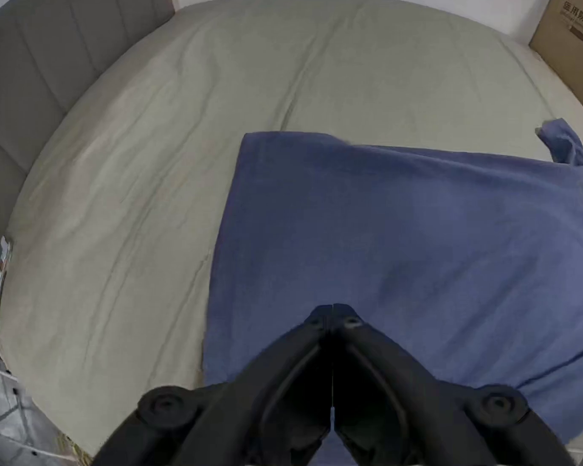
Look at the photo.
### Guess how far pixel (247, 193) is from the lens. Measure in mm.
about 216mm

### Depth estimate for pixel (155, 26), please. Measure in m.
about 0.519m

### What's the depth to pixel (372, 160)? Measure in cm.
about 21.6cm

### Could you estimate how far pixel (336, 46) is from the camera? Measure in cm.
about 32.4cm

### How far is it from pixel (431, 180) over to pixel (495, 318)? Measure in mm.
about 145mm

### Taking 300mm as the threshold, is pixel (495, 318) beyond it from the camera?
no

